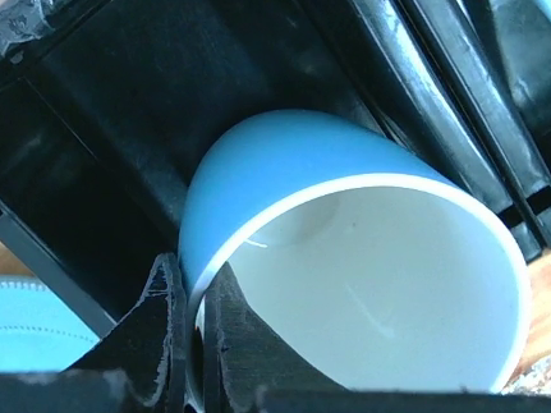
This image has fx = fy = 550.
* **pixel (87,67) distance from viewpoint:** 20 cm
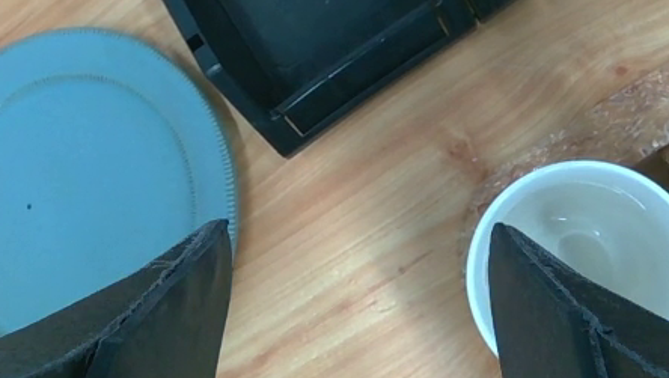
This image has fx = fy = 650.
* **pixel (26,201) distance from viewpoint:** 41 cm
